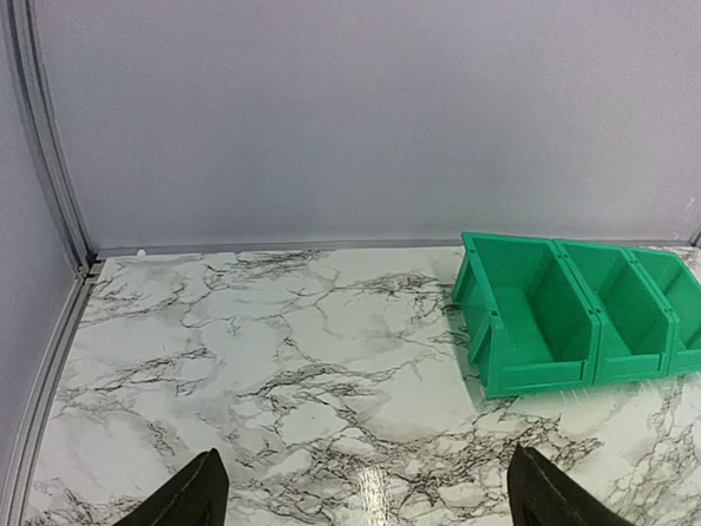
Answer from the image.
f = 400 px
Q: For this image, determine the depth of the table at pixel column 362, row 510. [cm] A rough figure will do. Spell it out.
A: Twenty-seven centimetres
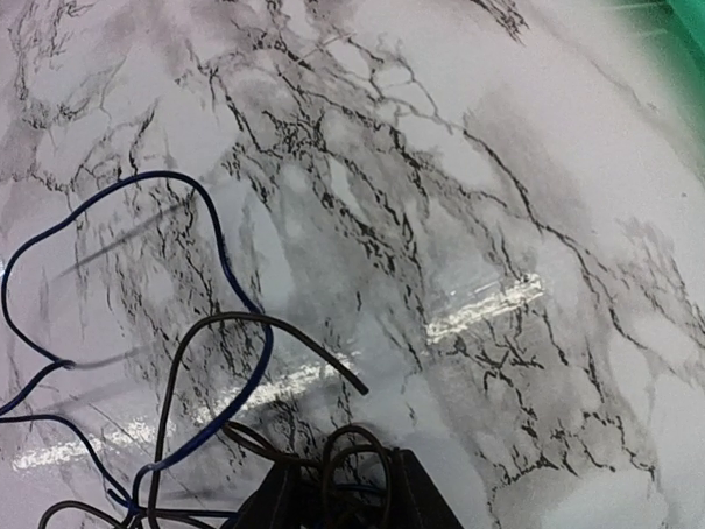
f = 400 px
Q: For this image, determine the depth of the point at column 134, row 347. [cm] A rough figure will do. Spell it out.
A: Eleven centimetres
